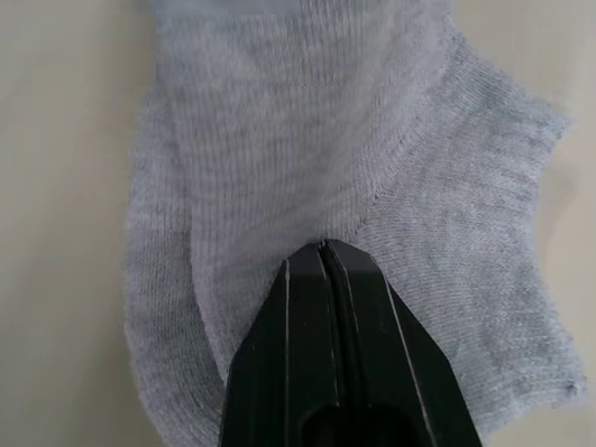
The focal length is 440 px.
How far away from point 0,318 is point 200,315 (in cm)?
4.1

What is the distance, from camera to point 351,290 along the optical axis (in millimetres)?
71

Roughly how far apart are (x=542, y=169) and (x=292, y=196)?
0.203 ft

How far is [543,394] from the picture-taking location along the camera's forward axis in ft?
0.270

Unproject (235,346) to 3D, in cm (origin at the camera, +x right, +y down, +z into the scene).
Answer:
(-1.1, 2.2, 7.9)

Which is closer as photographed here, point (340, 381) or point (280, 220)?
point (340, 381)

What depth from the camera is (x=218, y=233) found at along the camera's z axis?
0.080 metres

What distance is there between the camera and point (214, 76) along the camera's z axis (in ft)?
0.242

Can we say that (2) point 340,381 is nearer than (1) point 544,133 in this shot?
Yes

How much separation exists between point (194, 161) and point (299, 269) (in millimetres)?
26

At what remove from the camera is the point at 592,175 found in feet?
0.323

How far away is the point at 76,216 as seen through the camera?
0.086m

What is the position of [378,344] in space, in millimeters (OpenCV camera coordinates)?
(11, 17, 63)

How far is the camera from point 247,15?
0.240 feet

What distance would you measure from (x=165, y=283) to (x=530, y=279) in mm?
75

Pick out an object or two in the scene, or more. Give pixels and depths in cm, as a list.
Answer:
- socks (323, 143): 8.6 cm

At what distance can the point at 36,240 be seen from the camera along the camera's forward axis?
0.287 ft
